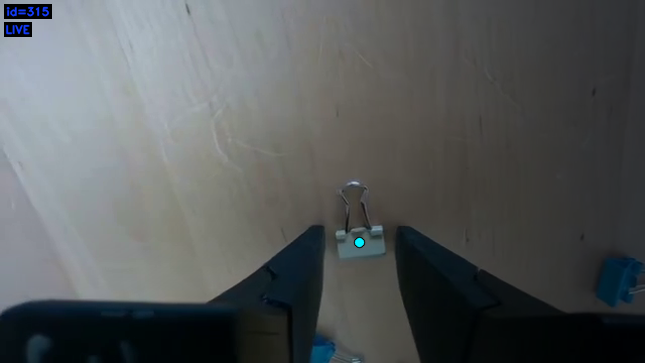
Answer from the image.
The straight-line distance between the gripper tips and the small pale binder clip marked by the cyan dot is 14 mm.
